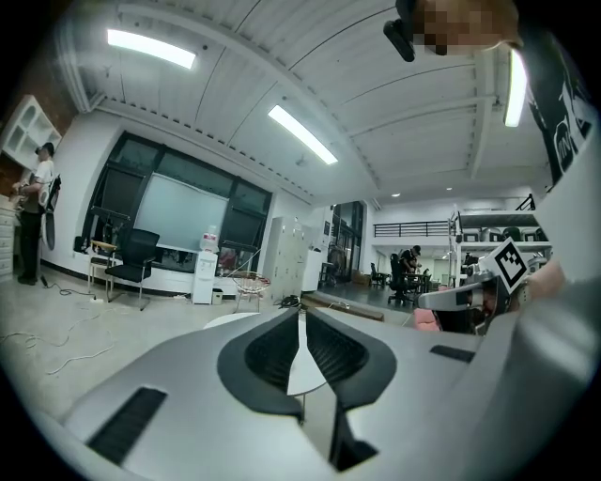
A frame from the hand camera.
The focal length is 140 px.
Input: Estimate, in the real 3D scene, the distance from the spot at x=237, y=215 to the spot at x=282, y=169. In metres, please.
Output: About 1.42 metres, straight-line.
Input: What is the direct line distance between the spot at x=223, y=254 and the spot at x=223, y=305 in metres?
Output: About 1.08 metres, straight-line.
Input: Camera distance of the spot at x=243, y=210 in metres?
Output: 2.99 metres, roughly.
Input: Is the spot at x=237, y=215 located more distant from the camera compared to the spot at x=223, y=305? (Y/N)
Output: Y
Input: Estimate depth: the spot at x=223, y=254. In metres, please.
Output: Approximately 2.74 metres.
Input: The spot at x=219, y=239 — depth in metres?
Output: Somewhere near 2.65 metres.
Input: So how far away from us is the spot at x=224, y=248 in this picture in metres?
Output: Estimated at 2.75 metres.
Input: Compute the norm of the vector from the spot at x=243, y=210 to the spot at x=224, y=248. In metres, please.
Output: Roughly 0.91 metres in a straight line.
